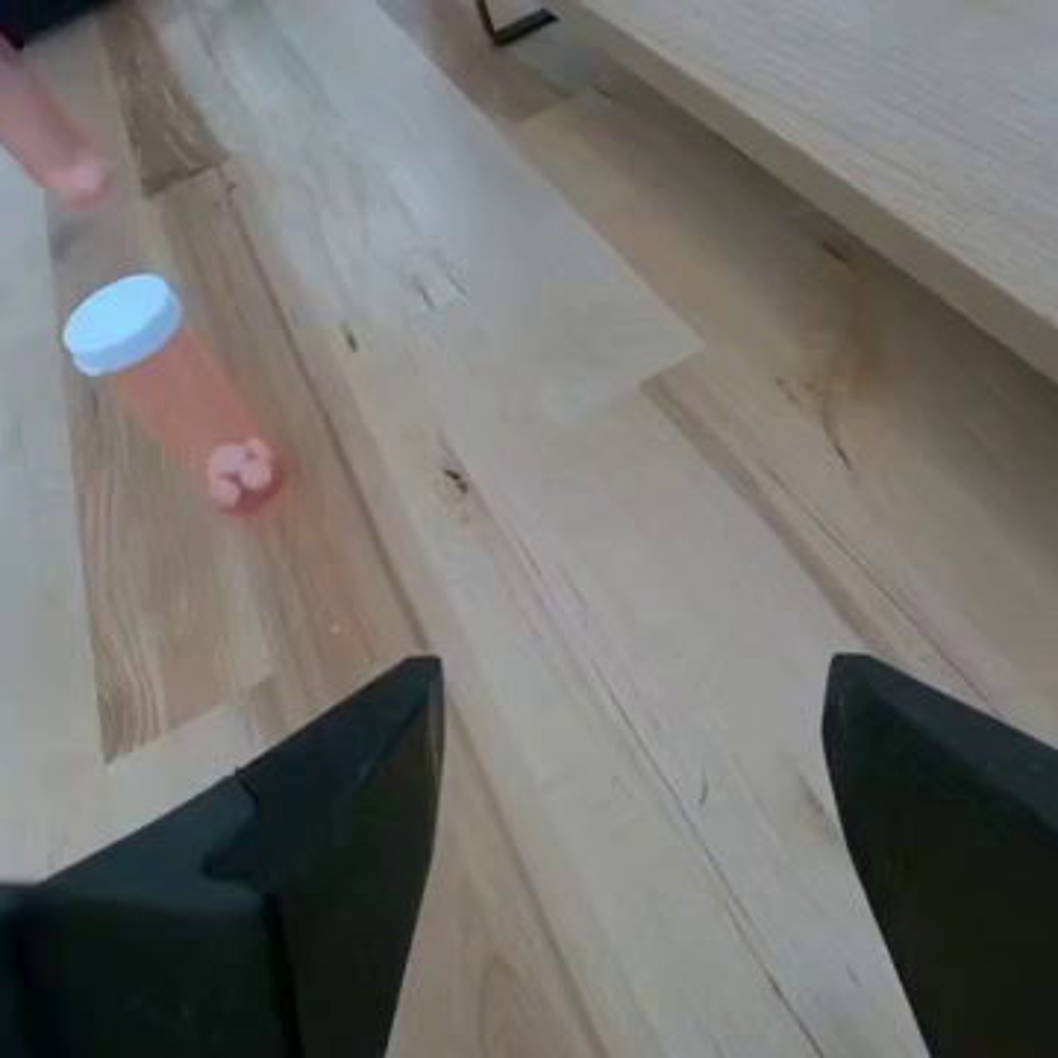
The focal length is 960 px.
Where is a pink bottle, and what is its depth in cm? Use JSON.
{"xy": [133, 348], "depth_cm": 21.6}
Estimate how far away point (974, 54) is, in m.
0.216
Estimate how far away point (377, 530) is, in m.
0.241
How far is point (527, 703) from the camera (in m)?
0.198
